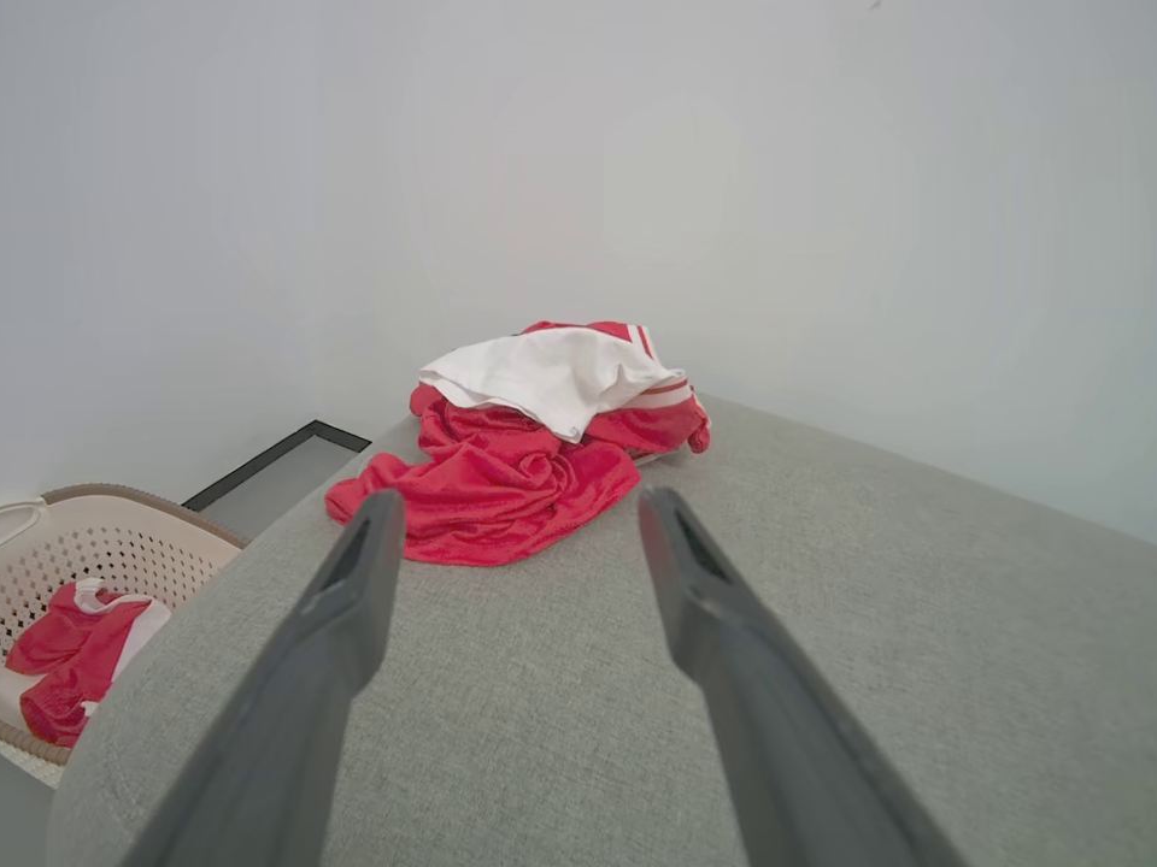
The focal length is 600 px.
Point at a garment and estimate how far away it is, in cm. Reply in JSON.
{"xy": [512, 485], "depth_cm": 33.9}
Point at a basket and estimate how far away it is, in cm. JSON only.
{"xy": [100, 531], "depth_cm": 60.2}
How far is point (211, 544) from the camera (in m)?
0.594
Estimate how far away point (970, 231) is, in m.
0.562
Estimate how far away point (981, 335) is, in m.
0.595
